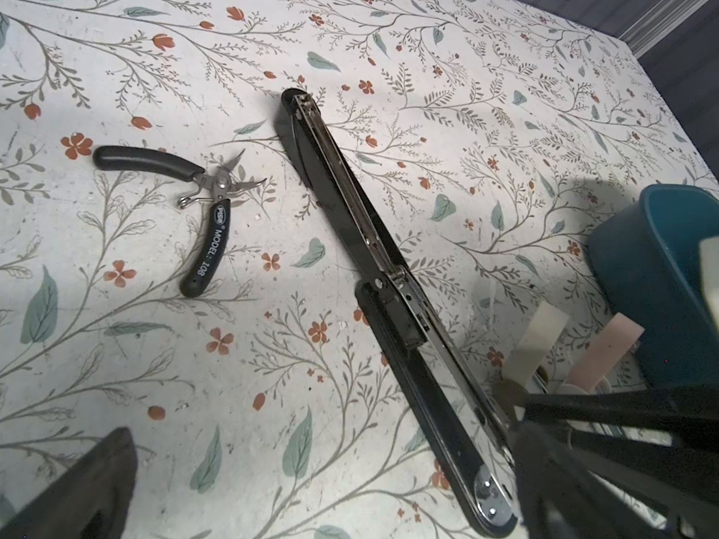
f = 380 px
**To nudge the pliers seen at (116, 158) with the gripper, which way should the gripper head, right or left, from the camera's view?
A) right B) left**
B) left

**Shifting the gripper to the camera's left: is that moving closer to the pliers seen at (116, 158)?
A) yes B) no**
A) yes

